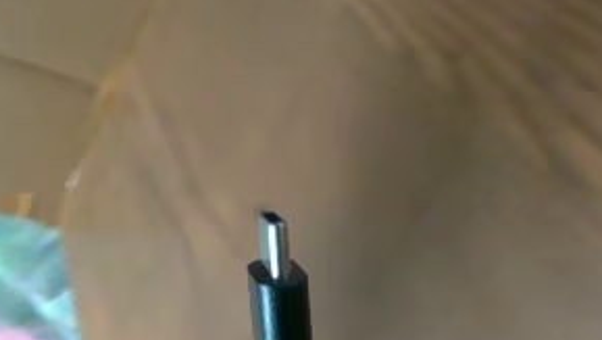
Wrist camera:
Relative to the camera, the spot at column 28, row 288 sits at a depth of 98.6 cm.
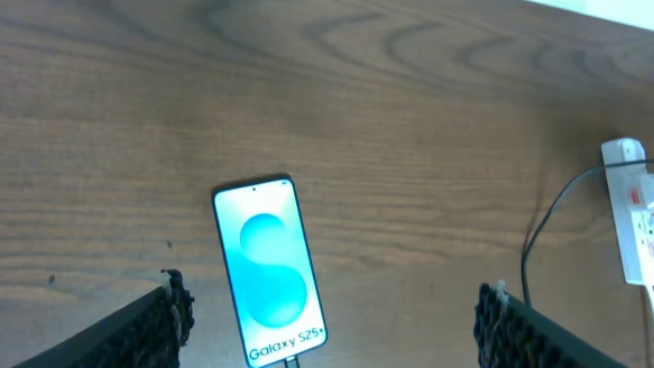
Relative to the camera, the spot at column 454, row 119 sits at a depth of 43.5 cm.
